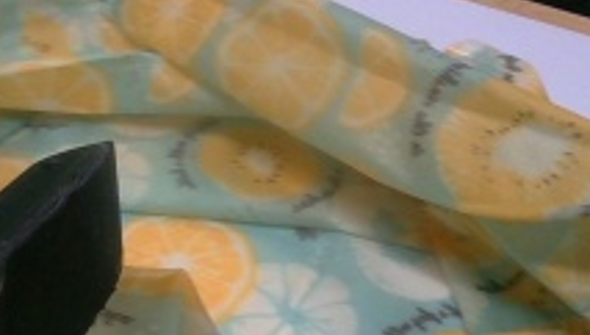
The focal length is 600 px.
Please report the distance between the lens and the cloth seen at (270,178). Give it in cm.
About 23.2 cm.
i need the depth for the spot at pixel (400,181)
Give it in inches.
Somewhere near 7.1 in.
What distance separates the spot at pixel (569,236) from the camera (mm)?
Estimated at 156 mm.
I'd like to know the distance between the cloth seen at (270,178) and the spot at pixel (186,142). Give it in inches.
I get 1.5 in.
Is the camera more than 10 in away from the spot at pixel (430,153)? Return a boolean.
false
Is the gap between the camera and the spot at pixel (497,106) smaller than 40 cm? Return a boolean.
true
